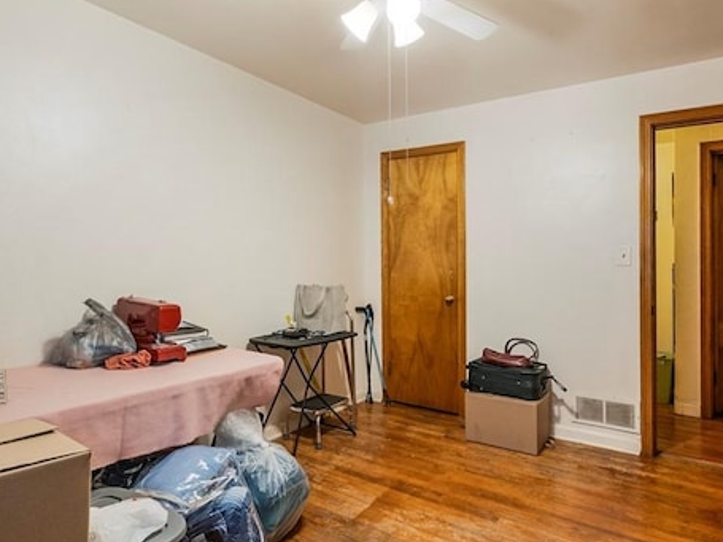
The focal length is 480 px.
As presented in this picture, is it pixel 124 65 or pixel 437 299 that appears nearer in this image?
pixel 124 65

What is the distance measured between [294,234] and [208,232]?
0.73 m

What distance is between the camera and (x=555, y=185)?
129 inches

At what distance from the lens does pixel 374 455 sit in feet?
9.90

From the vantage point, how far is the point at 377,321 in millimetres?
4172

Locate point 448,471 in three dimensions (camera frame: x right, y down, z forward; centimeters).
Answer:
(51, 117, 278)

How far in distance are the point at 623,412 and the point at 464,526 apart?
4.98 feet

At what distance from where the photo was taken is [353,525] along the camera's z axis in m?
2.22

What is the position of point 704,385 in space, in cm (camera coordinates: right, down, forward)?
(266, 89, 364)

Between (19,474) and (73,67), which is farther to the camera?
(73,67)

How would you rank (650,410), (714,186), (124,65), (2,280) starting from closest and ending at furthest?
(2,280)
(124,65)
(650,410)
(714,186)

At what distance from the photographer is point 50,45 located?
2.18 metres

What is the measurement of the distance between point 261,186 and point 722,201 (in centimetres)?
351

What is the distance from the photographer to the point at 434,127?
151 inches

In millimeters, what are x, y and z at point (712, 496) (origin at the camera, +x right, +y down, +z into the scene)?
(1817, 1166, 2419)

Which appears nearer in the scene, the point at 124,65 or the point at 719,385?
the point at 124,65

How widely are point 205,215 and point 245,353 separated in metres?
0.91

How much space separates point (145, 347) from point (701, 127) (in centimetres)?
408

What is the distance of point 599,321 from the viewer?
313 centimetres

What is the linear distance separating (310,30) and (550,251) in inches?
81.9

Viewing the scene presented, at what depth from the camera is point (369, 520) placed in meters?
2.26

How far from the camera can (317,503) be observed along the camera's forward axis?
2433mm

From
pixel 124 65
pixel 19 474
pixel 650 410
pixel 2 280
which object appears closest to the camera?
pixel 19 474
